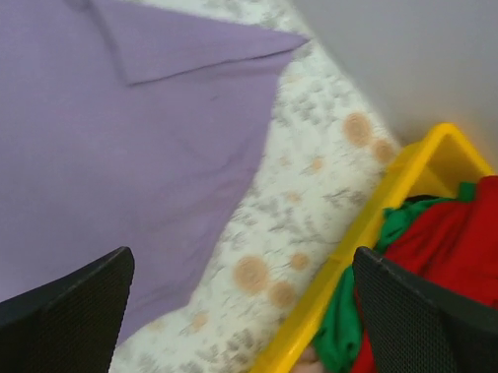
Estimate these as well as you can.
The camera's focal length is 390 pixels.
**Question:** does the gripper need to shift left to line up with the purple cloth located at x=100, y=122
**Answer:** Yes

**Question:** how far forward must the claw go to be level with the purple cloth
Use millimeters.
**Answer:** 193mm

